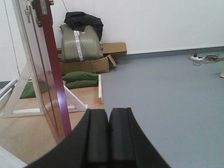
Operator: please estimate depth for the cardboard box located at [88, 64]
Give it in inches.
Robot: Maybe 103.8 in.
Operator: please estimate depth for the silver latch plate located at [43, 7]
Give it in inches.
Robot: Maybe 27.7 in.
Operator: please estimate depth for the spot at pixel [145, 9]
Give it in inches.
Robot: Maybe 115.4 in.
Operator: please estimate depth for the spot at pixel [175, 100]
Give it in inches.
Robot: Maybe 73.1 in.
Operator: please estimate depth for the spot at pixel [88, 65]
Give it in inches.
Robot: Maybe 103.9 in.
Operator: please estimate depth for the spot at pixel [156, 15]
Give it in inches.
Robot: Maybe 117.5 in.
